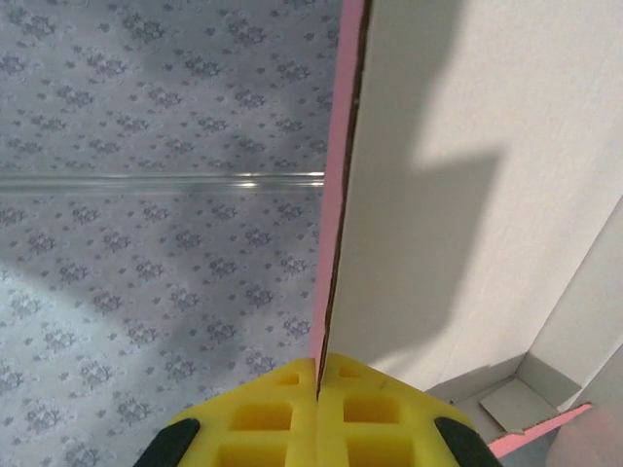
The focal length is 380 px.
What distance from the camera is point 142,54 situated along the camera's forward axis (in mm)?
513

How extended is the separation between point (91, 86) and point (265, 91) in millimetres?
254

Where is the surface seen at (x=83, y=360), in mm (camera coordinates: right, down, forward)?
(-370, 204, 606)

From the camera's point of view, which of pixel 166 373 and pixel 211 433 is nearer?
pixel 211 433

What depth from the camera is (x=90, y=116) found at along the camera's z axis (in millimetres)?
604

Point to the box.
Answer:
[467,195]

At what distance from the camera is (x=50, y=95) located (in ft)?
1.85

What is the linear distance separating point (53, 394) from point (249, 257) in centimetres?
37.3

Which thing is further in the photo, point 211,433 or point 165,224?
point 165,224

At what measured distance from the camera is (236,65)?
540 mm

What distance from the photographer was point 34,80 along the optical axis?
53.6cm

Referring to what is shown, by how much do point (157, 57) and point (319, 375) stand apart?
56.1 cm

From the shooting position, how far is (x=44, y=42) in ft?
1.60

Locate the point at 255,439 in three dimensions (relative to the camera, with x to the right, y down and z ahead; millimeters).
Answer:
(-9, 33, 61)

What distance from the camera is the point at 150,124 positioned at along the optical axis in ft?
2.07

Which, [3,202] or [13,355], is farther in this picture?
[3,202]

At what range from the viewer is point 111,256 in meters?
0.69

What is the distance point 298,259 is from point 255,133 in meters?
0.24
